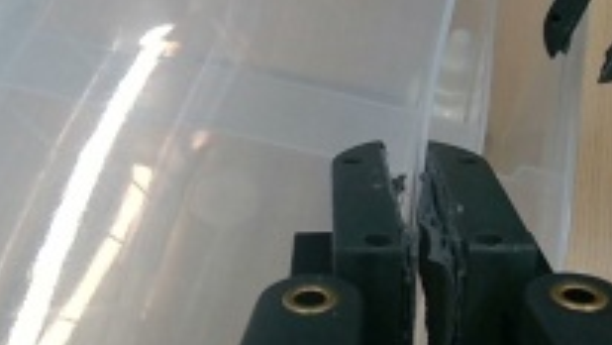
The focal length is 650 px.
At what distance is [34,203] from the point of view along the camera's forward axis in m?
0.266

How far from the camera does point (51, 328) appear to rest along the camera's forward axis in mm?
244

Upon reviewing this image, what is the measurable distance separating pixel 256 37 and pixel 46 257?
0.128 meters

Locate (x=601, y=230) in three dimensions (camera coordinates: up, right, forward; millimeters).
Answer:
(-27, 137, 287)

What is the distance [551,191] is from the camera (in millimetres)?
192

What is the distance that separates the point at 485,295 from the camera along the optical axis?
82mm

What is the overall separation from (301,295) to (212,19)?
24.0 centimetres

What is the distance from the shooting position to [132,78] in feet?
0.949

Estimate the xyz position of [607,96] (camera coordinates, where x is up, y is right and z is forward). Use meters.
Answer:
(0.039, 0.156, 0.324)

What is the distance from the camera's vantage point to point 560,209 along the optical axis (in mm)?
185

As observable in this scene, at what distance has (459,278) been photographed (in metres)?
0.083

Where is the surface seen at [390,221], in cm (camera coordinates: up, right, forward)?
(-0.7, 1.2, 9.0)

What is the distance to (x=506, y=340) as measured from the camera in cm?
8.3

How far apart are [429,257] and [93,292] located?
0.184 m

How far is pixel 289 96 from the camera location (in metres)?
0.281
